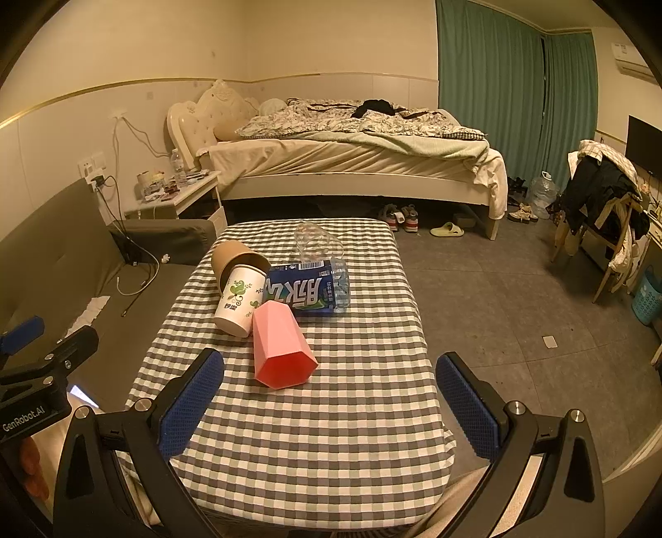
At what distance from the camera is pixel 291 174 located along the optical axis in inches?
53.49

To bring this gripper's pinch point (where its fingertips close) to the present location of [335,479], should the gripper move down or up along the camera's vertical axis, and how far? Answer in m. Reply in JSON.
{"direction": "down", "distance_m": 0.154}

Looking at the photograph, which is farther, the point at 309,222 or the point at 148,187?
the point at 148,187

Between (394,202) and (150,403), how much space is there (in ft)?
5.607

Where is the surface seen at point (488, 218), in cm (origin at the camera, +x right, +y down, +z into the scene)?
(106.9, -40.3, 147.1)

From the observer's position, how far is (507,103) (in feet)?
6.324

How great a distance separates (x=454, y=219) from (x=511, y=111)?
208.5cm

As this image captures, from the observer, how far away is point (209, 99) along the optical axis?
1439 mm

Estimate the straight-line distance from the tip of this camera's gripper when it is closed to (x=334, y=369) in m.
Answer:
0.176

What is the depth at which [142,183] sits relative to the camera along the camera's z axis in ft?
3.214

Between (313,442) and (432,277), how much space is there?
112.7 cm

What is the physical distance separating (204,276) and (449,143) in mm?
1385

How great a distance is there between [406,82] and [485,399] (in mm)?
2970

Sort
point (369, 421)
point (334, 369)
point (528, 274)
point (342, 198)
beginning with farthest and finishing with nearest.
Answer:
1. point (342, 198)
2. point (528, 274)
3. point (334, 369)
4. point (369, 421)

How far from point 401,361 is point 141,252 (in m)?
1.045

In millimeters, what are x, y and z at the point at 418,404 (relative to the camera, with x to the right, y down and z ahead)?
(97, 140, 246)

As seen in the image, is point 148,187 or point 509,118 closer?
point 148,187

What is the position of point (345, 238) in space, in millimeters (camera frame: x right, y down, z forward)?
(29, -82, 523)

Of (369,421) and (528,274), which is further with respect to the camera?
(528,274)

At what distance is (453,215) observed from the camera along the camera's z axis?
1604mm

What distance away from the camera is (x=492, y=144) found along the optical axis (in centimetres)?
230.3

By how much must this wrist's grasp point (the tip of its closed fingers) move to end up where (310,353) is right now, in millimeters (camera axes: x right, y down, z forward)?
(-23, 44, 136)

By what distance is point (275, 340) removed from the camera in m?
0.254

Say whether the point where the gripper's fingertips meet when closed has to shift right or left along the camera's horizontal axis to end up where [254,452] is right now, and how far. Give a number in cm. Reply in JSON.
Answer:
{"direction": "left", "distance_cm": 7.9}

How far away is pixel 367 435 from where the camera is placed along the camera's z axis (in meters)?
0.223

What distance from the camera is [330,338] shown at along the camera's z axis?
32.7cm

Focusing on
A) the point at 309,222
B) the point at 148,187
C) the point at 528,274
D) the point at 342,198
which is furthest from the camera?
the point at 342,198
